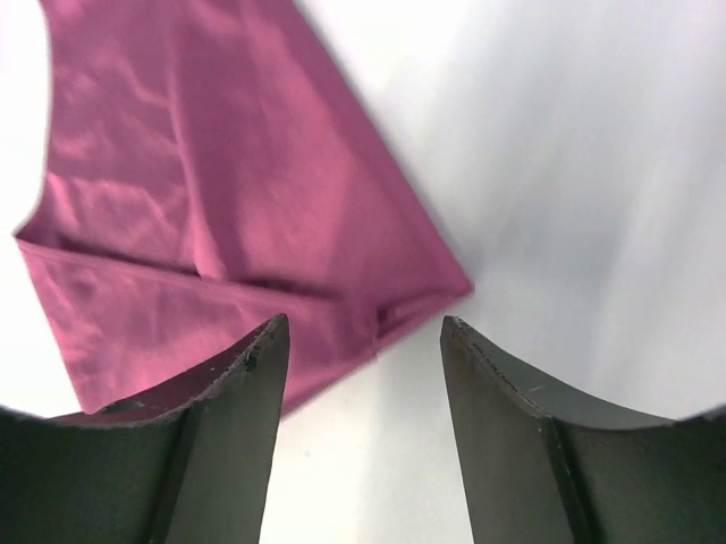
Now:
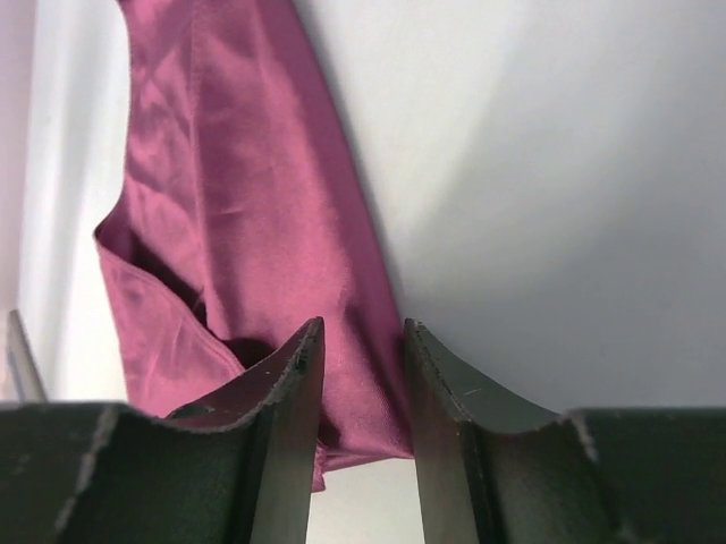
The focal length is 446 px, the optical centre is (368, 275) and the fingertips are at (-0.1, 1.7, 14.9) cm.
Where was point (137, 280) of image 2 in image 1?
[86, 269]
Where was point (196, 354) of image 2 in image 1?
[190, 307]
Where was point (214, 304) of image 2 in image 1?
[213, 251]
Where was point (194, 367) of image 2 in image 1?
[188, 323]
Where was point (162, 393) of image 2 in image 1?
[140, 369]
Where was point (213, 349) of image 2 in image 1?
[215, 293]
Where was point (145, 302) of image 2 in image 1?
[99, 289]
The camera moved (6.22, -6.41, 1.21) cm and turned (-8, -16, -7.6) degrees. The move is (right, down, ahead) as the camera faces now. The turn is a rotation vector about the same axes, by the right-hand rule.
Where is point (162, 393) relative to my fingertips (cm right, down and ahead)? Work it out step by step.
Same point in image 1: (140, 369)
Lens distortion: small
With the camera's turn undone = (140, 369) rotated by (8, 16, 7.6) degrees = (277, 280)
Shift in x = 277 - 162 = 115 px
Pixels from centre = 277 - 368 = -91 px
Depth = (focal length · move right - pixels from centre · move ahead) / shift = (446 · 6.22 - (-91) · 1.21) / 115 = (2774.12 - (-110.11)) / 115 = 2884.23 / 115 = 25.1 cm
Right of the camera ≈ -11.7 cm
Down from the camera ≈ 6.7 cm
Offset = (right, down, depth) - fingertips = (-11.7, 6.7, 25.1) - (-0.1, 1.7, 14.9) = (-11.6, 5.0, 10.2) cm
Is that point where the fingertips would close? no
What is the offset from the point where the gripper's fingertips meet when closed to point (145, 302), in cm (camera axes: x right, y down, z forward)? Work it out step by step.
Same point in image 1: (99, 289)
Lens distortion: small
With the camera's turn undone = (99, 289) rotated by (8, 16, 7.6) degrees = (250, 204)
Shift in x = 250 - 145 = 105 px
Pixels from centre = 250 - 368 = -118 px
Depth = (focal length · move right - pixels from centre · move ahead) / shift = (446 · 6.22 - (-118) · 1.21) / 105 = (2774.12 - (-142.78)) / 105 = 2916.9 / 105 = 27.8 cm
Right of the camera ≈ -14.1 cm
Down from the camera ≈ 1.7 cm
Offset = (right, down, depth) - fingertips = (-14.1, 1.7, 27.8) - (-0.1, 1.7, 14.9) = (-14.0, 0.0, 12.9) cm
Is that point where the fingertips would close? no
